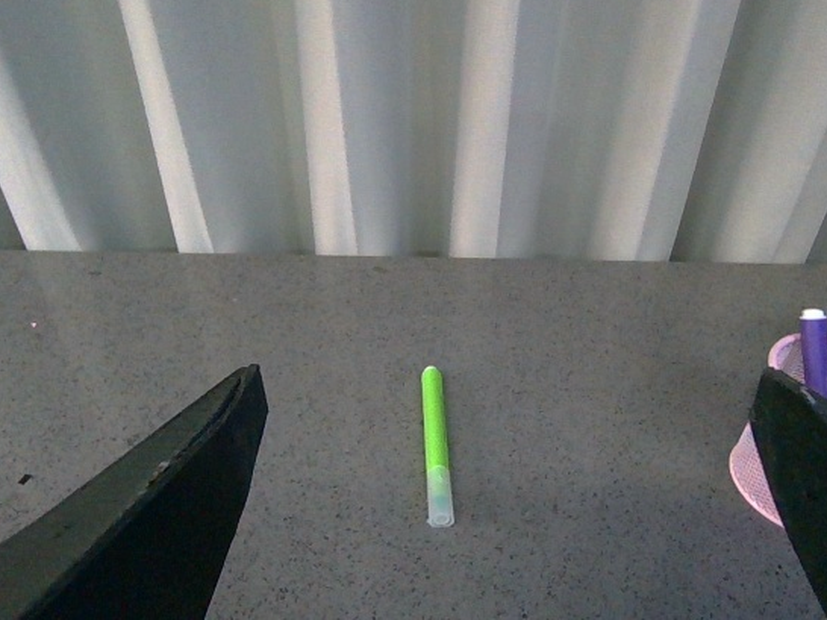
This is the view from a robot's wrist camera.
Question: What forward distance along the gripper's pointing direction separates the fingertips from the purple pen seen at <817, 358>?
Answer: 0.23 m along the approach axis.

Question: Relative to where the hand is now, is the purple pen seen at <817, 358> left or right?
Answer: The purple pen seen at <817, 358>? right.

